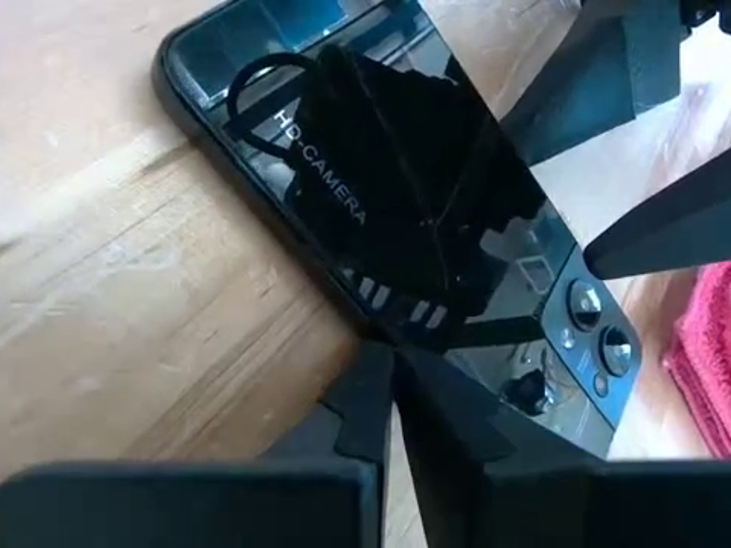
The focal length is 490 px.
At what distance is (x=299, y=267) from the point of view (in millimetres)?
106

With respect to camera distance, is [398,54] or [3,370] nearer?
[3,370]

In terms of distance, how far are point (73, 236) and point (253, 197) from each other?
0.108 feet

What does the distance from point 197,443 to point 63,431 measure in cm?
2.2

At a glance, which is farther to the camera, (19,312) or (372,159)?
(372,159)

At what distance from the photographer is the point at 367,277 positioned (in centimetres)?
10.6

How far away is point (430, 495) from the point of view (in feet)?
0.260

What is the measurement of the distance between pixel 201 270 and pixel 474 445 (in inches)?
2.34

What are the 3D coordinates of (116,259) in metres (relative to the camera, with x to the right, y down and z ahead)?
(-0.044, -0.003, 0.086)

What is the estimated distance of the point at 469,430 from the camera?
0.066 metres

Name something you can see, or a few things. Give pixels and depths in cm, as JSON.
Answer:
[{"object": "black phone", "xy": [381, 198], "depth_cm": 11.0}]

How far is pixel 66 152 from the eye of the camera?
84 mm

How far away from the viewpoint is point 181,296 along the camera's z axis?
0.298 ft

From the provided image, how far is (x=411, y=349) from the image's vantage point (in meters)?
0.099

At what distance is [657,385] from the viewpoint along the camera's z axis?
0.566ft

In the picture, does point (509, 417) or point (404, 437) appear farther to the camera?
point (404, 437)

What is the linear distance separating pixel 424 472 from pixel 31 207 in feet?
0.259

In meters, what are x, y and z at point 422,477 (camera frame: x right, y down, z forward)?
(0.010, 0.034, 0.083)
